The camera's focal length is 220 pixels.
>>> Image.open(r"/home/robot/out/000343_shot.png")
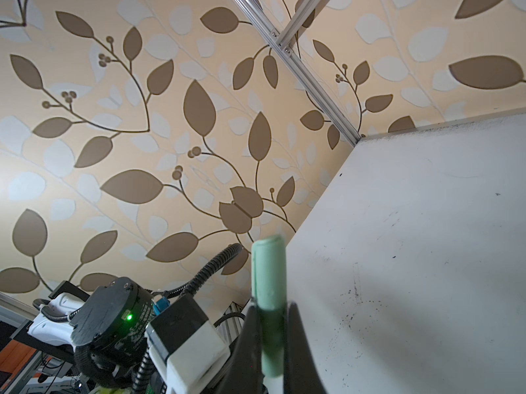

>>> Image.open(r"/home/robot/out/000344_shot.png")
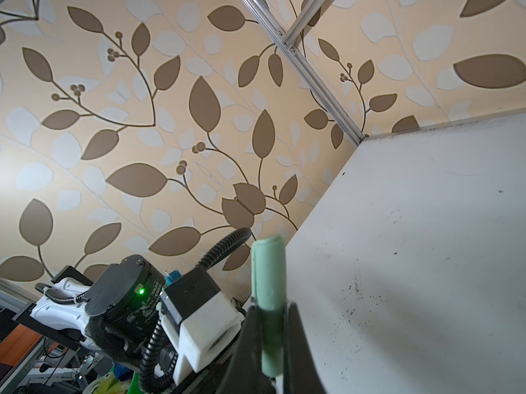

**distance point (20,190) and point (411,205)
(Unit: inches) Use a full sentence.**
The estimated distance from point (411,205) to point (20,190) is 38 inches.

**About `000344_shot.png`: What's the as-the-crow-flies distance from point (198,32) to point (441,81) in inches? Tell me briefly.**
Straight-line distance, point (198,32) to point (441,81): 27 inches.

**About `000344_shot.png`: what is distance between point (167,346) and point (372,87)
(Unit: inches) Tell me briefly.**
Straight-line distance, point (167,346) to point (372,87): 29 inches.

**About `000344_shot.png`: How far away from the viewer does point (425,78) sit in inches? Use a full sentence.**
In camera coordinates, point (425,78) has a depth of 20 inches.

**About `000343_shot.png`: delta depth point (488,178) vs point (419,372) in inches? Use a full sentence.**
Measured from the camera, point (488,178) sits behind point (419,372) by 3 inches.

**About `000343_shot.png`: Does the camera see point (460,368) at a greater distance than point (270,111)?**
No

